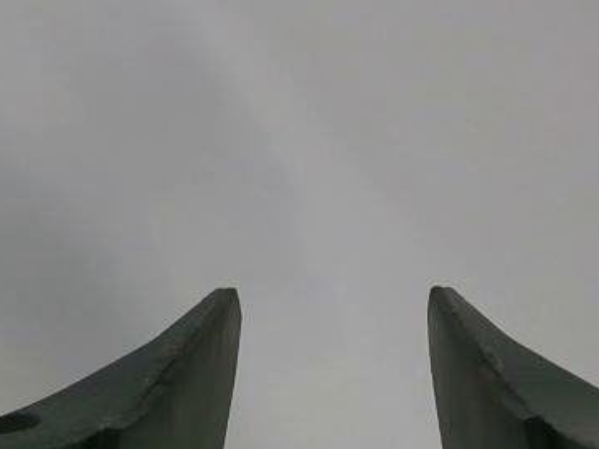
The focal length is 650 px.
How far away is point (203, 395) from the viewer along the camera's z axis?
0.11m

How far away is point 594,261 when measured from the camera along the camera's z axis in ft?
1.06

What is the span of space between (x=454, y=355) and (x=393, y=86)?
22.8cm

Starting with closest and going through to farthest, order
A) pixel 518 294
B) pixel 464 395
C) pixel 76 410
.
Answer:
pixel 76 410 → pixel 464 395 → pixel 518 294

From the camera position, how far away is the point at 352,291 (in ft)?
1.06

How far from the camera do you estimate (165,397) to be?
0.09 metres

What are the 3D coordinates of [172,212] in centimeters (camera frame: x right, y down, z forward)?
(-6.3, -0.6, 32.4)

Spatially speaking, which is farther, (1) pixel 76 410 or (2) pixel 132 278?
(2) pixel 132 278

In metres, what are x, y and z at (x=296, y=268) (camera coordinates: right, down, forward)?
(-0.001, 0.022, 0.324)

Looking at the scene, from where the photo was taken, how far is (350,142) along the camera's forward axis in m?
0.32

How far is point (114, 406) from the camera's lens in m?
0.08

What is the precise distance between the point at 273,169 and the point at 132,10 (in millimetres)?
105

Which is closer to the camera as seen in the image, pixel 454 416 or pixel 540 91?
pixel 454 416

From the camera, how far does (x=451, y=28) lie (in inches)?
12.77

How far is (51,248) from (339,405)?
163 mm

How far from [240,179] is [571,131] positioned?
0.17m

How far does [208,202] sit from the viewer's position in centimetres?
32.4

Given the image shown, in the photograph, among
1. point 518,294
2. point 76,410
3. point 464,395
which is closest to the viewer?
point 76,410

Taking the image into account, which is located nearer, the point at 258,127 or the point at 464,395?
the point at 464,395

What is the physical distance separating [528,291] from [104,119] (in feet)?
0.76

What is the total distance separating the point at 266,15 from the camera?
32.5 cm

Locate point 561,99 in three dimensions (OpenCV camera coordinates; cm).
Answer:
(13.5, -6.4, 32.4)

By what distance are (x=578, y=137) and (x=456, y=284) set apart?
99 millimetres
